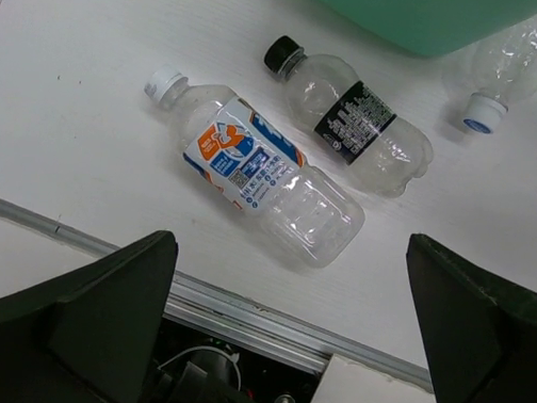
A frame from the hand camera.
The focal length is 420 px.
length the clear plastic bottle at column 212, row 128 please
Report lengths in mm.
It comes to about 193 mm.
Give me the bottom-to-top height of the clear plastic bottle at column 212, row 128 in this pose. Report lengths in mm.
I'd say 63 mm.
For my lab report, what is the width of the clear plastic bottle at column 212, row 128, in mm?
Best guess: 61 mm.
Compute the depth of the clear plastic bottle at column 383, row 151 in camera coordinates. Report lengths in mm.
Maybe 315 mm.
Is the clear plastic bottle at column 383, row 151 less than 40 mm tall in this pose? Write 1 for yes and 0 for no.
0
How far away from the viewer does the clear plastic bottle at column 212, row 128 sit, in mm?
Approximately 299 mm.
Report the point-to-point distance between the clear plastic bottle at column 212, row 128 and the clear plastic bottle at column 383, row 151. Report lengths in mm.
approx 127 mm
